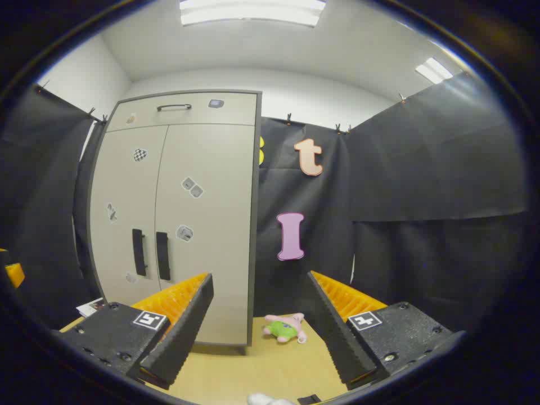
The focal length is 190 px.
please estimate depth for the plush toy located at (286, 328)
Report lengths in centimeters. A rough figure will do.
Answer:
59 centimeters
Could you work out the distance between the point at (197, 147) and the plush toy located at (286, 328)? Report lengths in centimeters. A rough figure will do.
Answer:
83 centimeters
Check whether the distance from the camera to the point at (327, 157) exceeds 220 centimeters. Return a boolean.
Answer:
False
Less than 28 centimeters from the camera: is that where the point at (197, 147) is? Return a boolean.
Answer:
False
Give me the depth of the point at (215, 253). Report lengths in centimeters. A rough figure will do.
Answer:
42 centimeters
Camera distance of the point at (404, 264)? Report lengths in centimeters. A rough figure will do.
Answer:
69 centimeters
